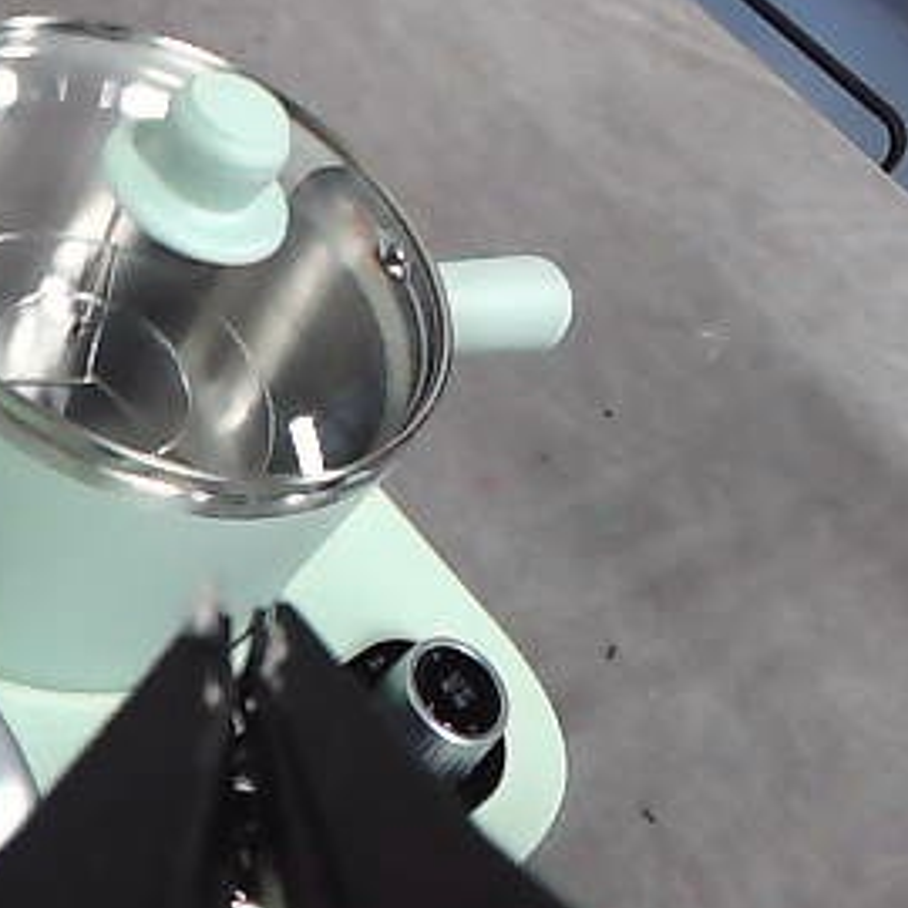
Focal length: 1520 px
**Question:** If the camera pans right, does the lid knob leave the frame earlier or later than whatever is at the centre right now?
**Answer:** earlier

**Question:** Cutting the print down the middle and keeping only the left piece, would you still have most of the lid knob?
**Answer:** yes

